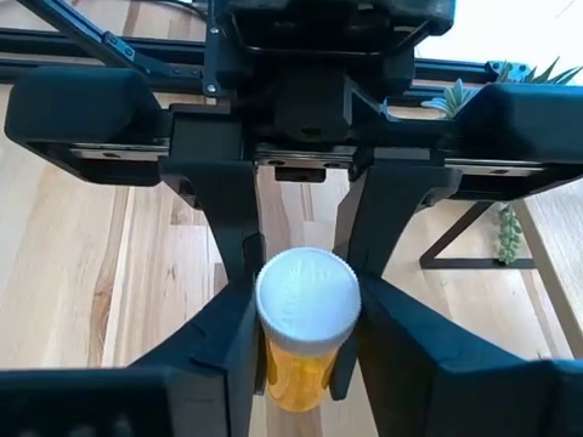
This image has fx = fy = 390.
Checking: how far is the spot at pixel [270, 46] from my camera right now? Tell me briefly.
Seen from the camera, the spot at pixel [270, 46] lies at a depth of 0.122 metres.
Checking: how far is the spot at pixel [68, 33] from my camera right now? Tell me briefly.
Seen from the camera, the spot at pixel [68, 33] lies at a depth of 0.385 metres.
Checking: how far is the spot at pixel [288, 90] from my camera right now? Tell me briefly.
Seen from the camera, the spot at pixel [288, 90] lies at a depth of 0.129 metres.
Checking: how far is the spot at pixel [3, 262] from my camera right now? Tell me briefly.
Seen from the camera, the spot at pixel [3, 262] lies at a depth of 0.332 metres.
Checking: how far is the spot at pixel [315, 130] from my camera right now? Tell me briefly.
Seen from the camera, the spot at pixel [315, 130] lies at a depth of 0.130 metres.
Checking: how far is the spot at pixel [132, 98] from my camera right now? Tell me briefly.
Seen from the camera, the spot at pixel [132, 98] lies at a depth of 0.119 metres.
